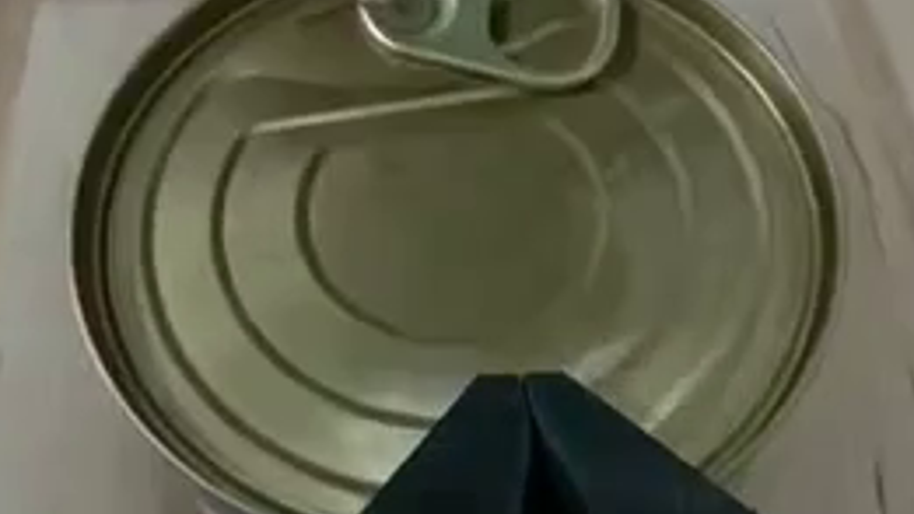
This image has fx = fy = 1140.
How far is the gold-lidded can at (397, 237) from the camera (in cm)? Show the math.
Physical span ≈ 8.6 cm
Opposite edges: (83, 311), (820, 139)
Span in the image = √((820 − 83)² + (311 − 139)²) = 757 px
Distance from the camera = focal length × physical span / span in the image = 1140 × 8.6 / 757 = 13.0 cm
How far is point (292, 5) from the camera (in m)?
0.14
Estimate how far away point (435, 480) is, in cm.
8.0
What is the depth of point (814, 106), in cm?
17.5
